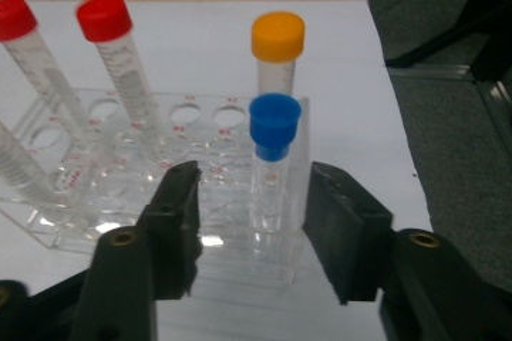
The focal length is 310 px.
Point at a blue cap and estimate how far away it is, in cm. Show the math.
Position in the image: (275, 110)
Edges: (275, 94), (275, 161)
Size in pixels = 161 - 94 = 67 px
True size ≈ 2.3 cm
Depth = focal length · true size / size in pixels = 310 · 2.3 / 67 = 10.6 cm
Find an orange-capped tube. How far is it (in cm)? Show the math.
Position in the image: (279, 27)
Edges: (253, 53), (300, 53)
Size in pixels = 300 - 253 = 47 px
True size ≈ 1.8 cm
Depth = focal length · true size / size in pixels = 310 · 1.8 / 47 = 11.9 cm
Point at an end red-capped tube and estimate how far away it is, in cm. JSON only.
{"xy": [100, 16], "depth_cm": 12.1}
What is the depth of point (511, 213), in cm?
83.9
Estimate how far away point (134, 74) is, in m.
0.145
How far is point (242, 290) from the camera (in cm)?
17.9
